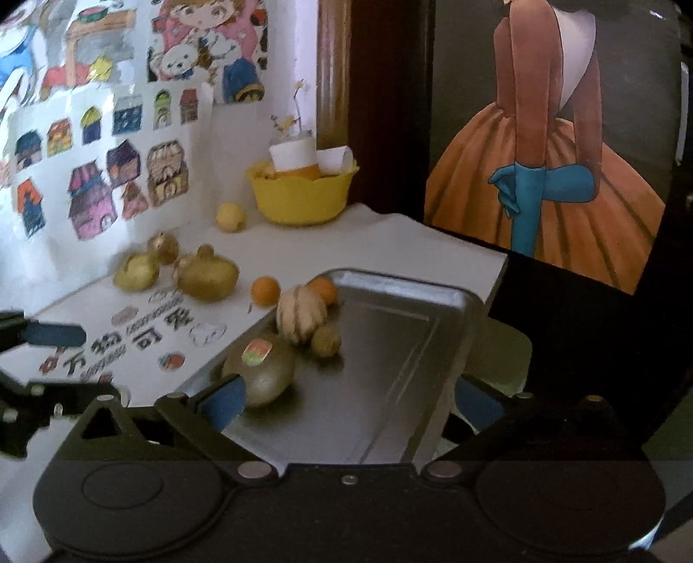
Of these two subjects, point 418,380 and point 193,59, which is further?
point 193,59

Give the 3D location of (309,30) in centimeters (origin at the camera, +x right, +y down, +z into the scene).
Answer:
(-8.5, -56.6, 50.6)

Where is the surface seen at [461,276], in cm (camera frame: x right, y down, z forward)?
(15.7, -3.0, 43.5)

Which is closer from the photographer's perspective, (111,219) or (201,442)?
(201,442)

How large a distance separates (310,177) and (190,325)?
334mm

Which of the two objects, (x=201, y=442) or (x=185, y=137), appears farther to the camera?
(x=185, y=137)

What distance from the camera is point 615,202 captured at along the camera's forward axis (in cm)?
51.0

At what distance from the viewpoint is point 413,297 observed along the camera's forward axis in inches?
14.51

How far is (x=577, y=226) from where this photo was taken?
593mm

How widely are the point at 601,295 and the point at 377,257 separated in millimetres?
600

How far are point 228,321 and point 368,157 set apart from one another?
517mm

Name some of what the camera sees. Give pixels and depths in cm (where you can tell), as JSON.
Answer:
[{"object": "small green fruit", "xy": [326, 341], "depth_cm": 28.4}, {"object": "orange", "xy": [324, 289]}, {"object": "metal tray", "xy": [416, 312], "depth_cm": 34.7}, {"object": "sticker", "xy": [257, 352], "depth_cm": 23.3}, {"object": "striped melon", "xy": [301, 313], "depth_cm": 29.2}]

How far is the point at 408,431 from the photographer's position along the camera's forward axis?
0.733 feet

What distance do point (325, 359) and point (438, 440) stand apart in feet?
0.436

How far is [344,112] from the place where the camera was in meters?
0.573

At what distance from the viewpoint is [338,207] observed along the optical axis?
0.566 metres

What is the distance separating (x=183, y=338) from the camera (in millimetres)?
315

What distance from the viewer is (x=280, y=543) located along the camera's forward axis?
0.036m
